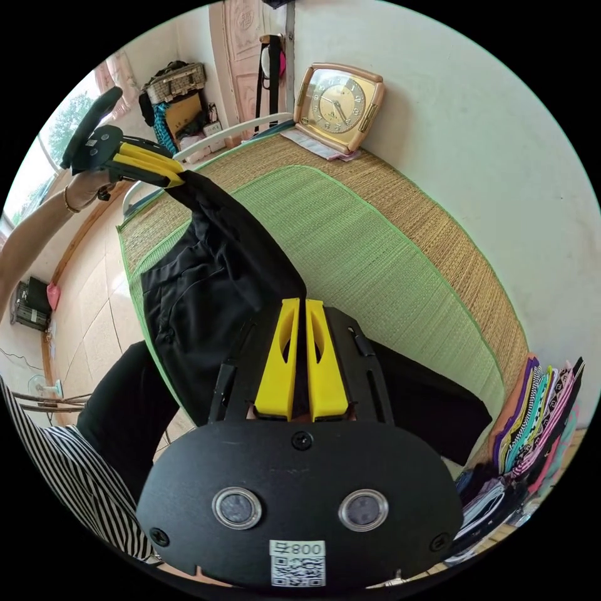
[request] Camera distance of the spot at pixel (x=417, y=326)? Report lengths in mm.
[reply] 351 mm
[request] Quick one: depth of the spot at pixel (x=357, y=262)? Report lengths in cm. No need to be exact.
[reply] 39 cm
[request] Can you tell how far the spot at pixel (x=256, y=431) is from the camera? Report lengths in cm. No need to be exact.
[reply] 5 cm
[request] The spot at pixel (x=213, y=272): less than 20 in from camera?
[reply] Yes
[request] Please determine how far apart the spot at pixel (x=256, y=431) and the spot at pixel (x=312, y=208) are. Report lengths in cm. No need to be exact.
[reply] 48 cm
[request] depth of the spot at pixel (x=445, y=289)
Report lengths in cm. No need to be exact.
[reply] 37 cm
